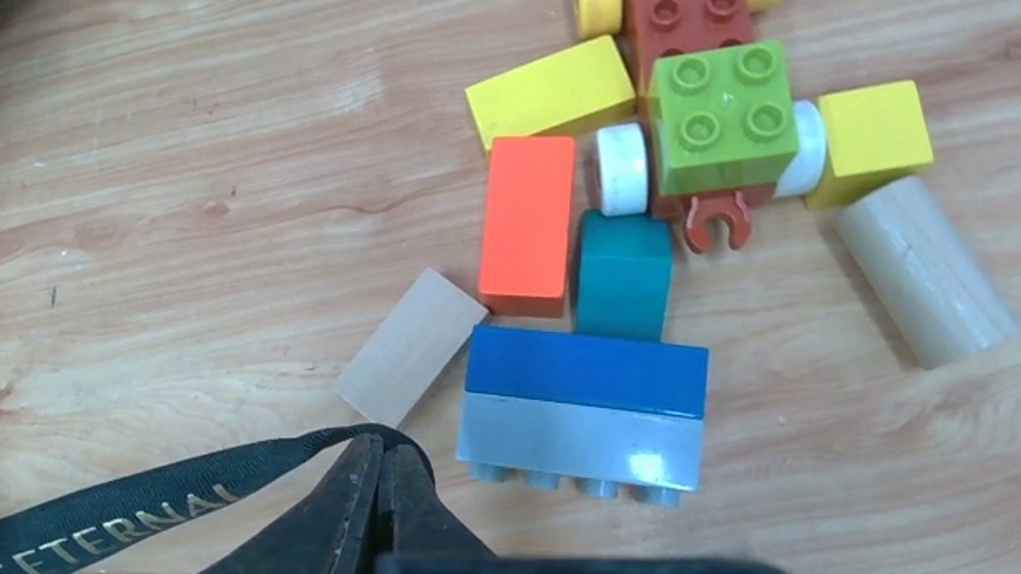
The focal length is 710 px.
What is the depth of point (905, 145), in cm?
19.2
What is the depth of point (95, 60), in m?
0.283
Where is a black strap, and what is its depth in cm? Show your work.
Location: (43, 541)
Edge pixels: (105, 482), (123, 548)
Apparent span = √((123 − 105)² + (548 − 482)²) = 68 px
True span ≈ 2.2 cm
Depth = focal length × true span ÷ apparent span = 710 × 2.2 ÷ 68 = 23.0 cm
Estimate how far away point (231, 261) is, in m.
0.255
